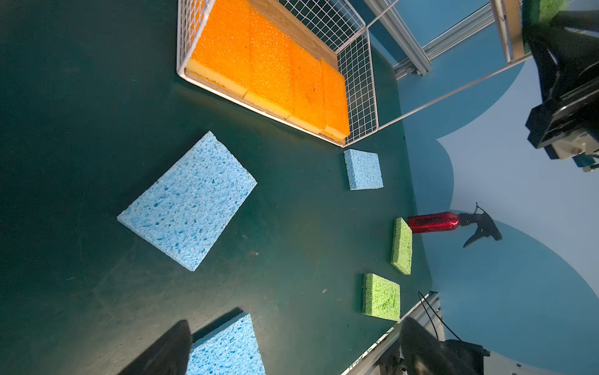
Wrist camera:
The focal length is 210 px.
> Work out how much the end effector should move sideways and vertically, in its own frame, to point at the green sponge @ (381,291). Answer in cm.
right: 17.4; down: 23.1
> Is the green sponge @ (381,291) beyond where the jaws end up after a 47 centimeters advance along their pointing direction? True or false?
False.
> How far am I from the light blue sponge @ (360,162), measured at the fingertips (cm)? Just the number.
39.8
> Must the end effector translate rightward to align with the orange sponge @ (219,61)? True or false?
False.
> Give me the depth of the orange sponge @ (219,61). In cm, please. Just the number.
22.7
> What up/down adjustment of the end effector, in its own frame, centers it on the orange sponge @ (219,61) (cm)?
up: 11.9
